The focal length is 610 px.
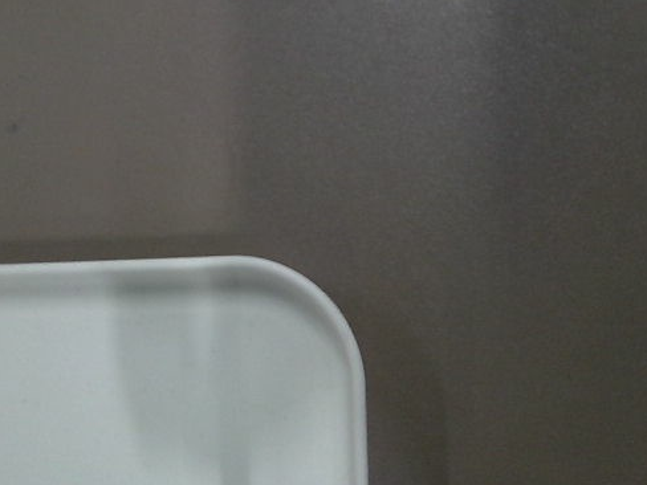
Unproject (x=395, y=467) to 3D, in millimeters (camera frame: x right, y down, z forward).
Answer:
(20, 63, 172)

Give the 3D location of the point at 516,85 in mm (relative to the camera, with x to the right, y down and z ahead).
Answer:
(52, -42, 168)

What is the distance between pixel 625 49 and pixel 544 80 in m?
0.021

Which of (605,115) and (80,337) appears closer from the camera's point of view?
(605,115)

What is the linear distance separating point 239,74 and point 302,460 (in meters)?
0.114

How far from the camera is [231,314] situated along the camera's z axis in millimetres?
180

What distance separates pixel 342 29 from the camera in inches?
6.94

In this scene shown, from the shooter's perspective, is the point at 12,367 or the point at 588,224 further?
the point at 12,367

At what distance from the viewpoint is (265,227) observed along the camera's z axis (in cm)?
17.9

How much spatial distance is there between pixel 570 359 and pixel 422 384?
0.039 meters

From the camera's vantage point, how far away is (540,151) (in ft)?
0.547

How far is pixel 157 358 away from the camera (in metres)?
0.183

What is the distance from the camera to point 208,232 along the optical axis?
182 millimetres

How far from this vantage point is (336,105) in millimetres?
176

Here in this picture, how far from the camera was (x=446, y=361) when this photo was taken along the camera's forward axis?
170 mm

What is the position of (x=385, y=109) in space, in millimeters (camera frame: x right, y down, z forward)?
(17, -37, 174)

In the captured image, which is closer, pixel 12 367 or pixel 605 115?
pixel 605 115

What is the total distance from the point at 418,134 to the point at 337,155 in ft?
0.076

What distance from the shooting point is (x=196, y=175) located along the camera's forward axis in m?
0.183

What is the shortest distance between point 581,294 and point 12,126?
0.178m
